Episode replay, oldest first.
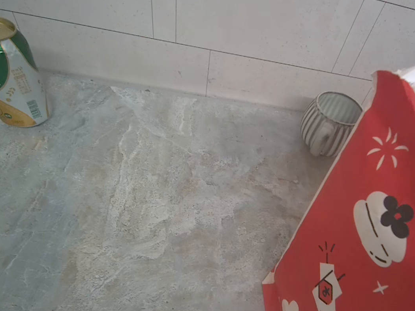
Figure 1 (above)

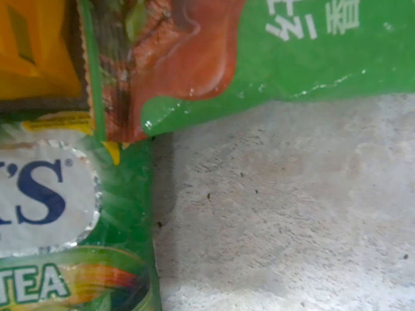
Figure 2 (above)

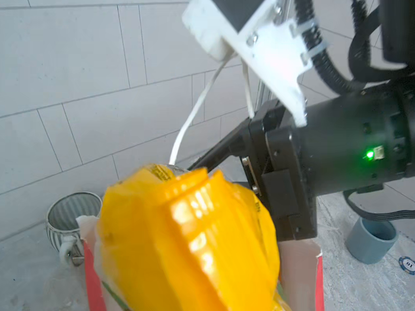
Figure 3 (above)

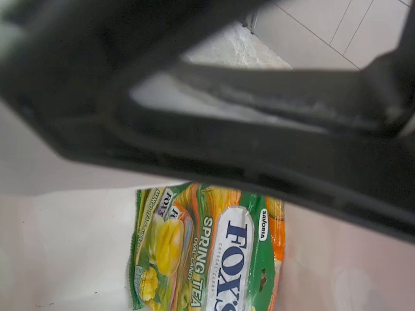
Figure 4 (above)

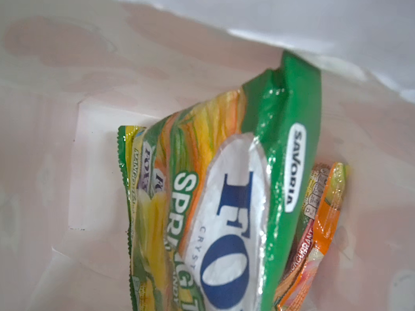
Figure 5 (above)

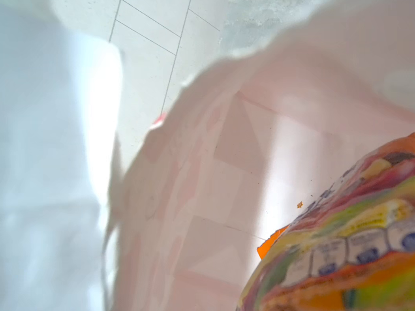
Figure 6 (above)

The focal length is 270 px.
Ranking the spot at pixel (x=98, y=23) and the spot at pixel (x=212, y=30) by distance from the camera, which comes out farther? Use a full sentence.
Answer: Comparing how far the spot at pixel (x=98, y=23) and the spot at pixel (x=212, y=30) are from the camera, the farther is the spot at pixel (x=212, y=30).
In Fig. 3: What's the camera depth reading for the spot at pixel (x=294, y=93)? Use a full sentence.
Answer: The distance from the camera to the spot at pixel (x=294, y=93) is 14.7cm.
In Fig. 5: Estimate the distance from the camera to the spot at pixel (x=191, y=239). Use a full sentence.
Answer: Relative to the camera, the spot at pixel (x=191, y=239) sits at a depth of 8.4cm.
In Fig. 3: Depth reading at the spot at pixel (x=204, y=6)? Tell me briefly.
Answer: The depth of the spot at pixel (x=204, y=6) is 15.0cm.
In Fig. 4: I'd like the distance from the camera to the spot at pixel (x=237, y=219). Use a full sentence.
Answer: Along the camera's viewing axis, the spot at pixel (x=237, y=219) is 20.4cm out.
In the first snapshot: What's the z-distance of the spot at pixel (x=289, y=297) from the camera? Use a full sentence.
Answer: The camera sees the spot at pixel (x=289, y=297) at a depth of 22.8cm.
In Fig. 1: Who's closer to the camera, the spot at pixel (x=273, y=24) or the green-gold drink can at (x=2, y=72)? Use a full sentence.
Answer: Measured from the camera, the closer of the spot at pixel (x=273, y=24) and the green-gold drink can at (x=2, y=72) is the green-gold drink can at (x=2, y=72).
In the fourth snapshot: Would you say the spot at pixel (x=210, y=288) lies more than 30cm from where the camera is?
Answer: no
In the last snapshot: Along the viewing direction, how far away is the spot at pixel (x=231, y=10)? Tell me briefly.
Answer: The depth of the spot at pixel (x=231, y=10) is 60.9cm.
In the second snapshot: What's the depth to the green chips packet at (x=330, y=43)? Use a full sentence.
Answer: The green chips packet at (x=330, y=43) has a depth from the camera of 8.4cm.
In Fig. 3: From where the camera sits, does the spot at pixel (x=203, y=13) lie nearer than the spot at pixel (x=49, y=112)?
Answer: yes
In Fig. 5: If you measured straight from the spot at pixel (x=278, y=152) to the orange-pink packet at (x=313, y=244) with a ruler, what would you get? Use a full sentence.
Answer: The distance of the spot at pixel (x=278, y=152) from the orange-pink packet at (x=313, y=244) is about 14.8cm.
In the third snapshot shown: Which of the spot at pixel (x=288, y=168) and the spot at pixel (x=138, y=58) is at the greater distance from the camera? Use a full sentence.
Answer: Out of the spot at pixel (x=288, y=168) and the spot at pixel (x=138, y=58), the one further from the camera is the spot at pixel (x=138, y=58).
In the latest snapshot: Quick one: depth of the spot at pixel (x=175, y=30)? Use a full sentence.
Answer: By my estimate, the spot at pixel (x=175, y=30) is 61.4cm from the camera.
